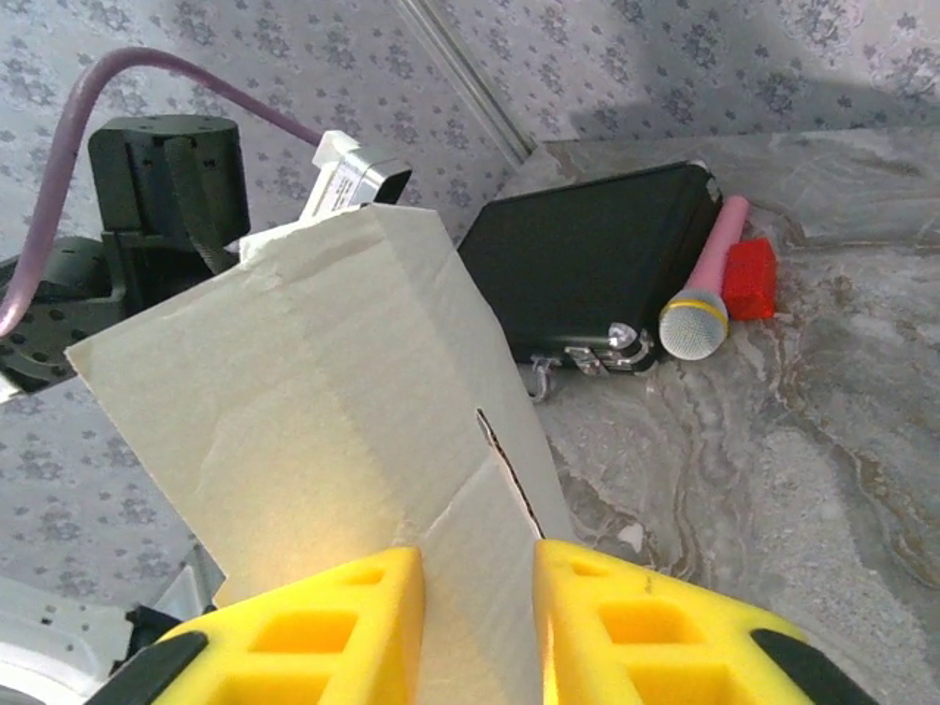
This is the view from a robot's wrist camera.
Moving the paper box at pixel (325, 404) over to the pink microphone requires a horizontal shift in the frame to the right.
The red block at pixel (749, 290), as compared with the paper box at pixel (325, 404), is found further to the right in the image.
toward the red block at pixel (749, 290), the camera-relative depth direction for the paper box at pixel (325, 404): farther
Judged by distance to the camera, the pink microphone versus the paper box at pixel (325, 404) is farther.
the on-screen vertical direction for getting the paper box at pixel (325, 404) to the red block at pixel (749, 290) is up
